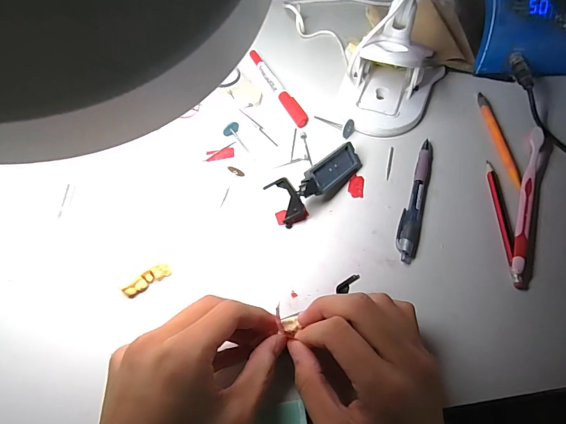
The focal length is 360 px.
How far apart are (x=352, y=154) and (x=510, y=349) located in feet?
0.700

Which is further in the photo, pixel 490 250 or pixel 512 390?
pixel 490 250

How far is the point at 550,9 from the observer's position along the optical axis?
1.255 ft

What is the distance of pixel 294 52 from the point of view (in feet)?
1.547

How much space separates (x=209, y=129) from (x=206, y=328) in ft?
0.816

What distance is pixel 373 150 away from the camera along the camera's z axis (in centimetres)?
37.7

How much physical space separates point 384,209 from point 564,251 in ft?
0.519

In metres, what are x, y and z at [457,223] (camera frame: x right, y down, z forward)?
(0.161, 0.011, 0.325)

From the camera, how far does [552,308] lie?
0.277 meters

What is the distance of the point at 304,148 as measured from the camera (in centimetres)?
38.0

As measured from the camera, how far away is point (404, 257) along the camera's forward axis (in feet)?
1.007

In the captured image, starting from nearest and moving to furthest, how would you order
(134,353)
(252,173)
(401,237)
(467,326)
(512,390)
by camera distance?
(134,353) < (512,390) < (467,326) < (401,237) < (252,173)

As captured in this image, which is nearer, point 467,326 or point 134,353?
point 134,353

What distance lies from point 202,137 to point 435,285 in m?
0.272

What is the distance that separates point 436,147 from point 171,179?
0.273 metres

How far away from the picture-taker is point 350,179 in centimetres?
35.9

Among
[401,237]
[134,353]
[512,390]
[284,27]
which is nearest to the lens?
[134,353]

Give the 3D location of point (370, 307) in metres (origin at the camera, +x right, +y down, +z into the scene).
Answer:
(0.055, 0.060, 0.223)

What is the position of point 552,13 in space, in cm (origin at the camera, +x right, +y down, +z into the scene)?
(30.0, -22.1, 38.4)

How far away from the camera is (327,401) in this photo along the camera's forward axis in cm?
22.1

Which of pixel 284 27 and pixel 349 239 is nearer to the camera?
pixel 349 239

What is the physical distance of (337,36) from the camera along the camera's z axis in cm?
47.8

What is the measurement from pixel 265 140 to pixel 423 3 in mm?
314
